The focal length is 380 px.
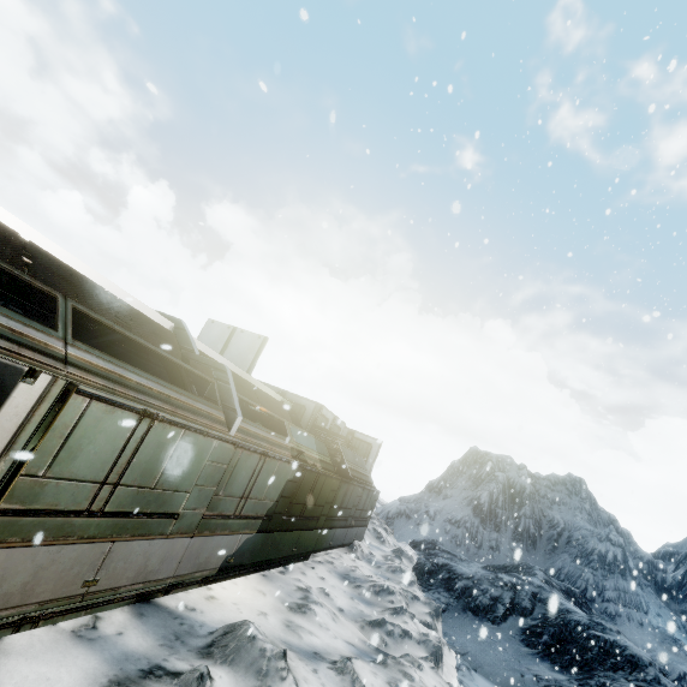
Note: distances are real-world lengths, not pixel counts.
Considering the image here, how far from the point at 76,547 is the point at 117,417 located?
5.78ft

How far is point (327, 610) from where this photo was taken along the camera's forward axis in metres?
9.36

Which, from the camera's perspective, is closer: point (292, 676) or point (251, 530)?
point (292, 676)

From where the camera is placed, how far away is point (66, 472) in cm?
476

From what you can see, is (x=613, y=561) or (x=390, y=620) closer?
(x=390, y=620)

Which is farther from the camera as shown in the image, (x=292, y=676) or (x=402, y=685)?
(x=402, y=685)

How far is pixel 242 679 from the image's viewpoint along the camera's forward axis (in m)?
5.28

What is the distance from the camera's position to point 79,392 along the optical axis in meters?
4.64

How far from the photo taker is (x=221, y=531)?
8011mm

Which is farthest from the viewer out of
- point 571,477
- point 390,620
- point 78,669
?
point 571,477

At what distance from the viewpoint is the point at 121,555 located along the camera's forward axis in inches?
230

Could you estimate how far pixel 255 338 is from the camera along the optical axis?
17673 millimetres

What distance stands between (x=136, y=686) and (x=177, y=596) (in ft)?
8.81

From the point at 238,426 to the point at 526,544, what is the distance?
31233 millimetres

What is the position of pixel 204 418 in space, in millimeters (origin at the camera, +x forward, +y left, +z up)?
(7265, 2565, -1417)

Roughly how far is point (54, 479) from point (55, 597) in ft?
5.72

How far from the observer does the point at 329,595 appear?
35.5ft

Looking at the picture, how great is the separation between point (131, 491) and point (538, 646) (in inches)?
642

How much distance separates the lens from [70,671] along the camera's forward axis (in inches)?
180

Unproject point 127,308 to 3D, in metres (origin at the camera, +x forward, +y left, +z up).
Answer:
(7.97, 4.33, 0.69)

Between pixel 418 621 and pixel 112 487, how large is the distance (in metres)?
12.8

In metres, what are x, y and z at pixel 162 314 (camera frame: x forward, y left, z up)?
(9.78, 4.47, 0.71)

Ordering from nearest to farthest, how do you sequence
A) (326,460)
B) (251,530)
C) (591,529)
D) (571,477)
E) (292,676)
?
1. (292,676)
2. (251,530)
3. (326,460)
4. (591,529)
5. (571,477)
